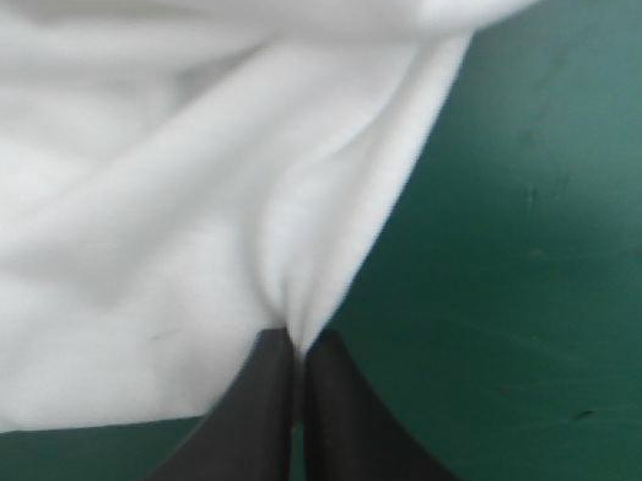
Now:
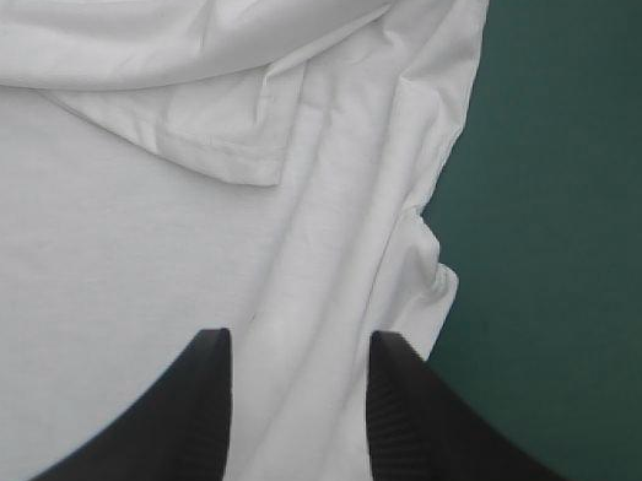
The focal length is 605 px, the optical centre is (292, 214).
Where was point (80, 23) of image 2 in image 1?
out of view
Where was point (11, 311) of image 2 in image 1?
out of view
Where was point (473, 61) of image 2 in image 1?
out of view
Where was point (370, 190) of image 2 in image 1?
out of view
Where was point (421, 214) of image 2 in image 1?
out of view
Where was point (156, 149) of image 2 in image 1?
out of view
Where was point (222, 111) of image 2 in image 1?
out of view
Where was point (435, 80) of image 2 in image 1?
out of view
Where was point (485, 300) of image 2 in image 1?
out of view
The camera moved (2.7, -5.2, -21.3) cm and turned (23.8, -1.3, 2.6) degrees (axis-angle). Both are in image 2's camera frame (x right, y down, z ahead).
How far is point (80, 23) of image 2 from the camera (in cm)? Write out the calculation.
Same point in image 1: out of view, so can't triangulate
Depth ≈ 37.0 cm
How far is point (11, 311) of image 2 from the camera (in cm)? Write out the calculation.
Same point in image 1: out of view, so can't triangulate
Depth ≈ 36.7 cm
